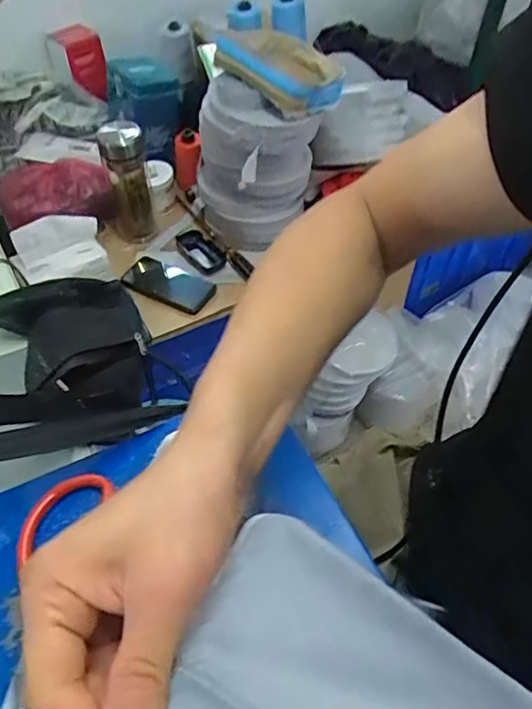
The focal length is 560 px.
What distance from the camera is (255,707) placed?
0.225 m

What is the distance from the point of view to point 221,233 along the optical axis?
107.5cm

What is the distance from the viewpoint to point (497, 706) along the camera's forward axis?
26.8cm

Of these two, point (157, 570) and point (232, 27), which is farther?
point (232, 27)

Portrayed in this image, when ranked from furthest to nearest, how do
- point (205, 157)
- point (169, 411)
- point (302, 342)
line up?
point (205, 157) → point (169, 411) → point (302, 342)

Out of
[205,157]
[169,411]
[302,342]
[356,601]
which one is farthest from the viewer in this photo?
[205,157]

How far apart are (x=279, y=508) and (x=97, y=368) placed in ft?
0.686

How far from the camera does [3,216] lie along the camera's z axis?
105.8 cm

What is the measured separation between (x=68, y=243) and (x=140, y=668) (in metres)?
0.854

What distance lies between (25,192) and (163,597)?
41.45 inches

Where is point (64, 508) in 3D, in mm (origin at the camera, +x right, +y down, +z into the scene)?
(-151, 115, 418)

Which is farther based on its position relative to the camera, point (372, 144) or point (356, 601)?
point (372, 144)

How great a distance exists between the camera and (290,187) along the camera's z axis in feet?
3.357

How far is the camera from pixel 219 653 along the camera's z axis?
23.5cm

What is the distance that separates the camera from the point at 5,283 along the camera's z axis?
2.149ft

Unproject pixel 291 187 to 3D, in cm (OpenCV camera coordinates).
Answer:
(4.7, -30.9, 102.6)

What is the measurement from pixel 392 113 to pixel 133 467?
3.277 feet

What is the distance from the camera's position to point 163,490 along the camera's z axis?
0.251 m

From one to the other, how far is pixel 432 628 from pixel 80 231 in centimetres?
86.9

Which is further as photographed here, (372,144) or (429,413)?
(429,413)

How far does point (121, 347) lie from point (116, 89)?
0.906 metres

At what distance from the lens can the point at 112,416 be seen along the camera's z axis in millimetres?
441

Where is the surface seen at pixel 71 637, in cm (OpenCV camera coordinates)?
(-7.8, 11.3, 22.2)
